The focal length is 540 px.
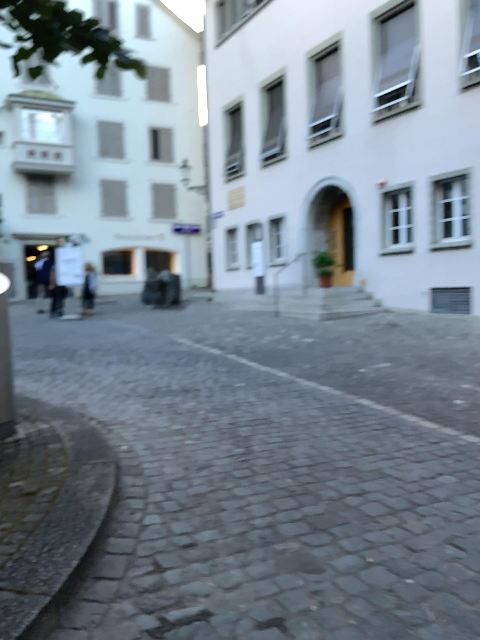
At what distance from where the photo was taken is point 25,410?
4246mm

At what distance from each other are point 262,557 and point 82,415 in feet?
7.61

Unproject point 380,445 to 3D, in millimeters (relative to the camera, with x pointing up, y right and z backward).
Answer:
(-995, 1062, -4094)

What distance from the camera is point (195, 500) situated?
117 inches

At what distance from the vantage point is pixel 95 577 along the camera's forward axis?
7.05 ft

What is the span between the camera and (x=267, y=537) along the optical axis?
2586 mm

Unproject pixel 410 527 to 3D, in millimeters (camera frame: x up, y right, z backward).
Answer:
(-1083, 864, -2744)

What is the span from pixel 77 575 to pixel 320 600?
0.95m

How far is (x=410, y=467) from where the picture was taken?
3637mm

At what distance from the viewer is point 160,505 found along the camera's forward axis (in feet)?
9.38

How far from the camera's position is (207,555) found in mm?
2400

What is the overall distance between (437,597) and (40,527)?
1.68 meters

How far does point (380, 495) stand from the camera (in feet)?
10.3

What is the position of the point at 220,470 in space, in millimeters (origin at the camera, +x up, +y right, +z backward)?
(-993, -120, -3438)

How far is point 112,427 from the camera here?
410cm
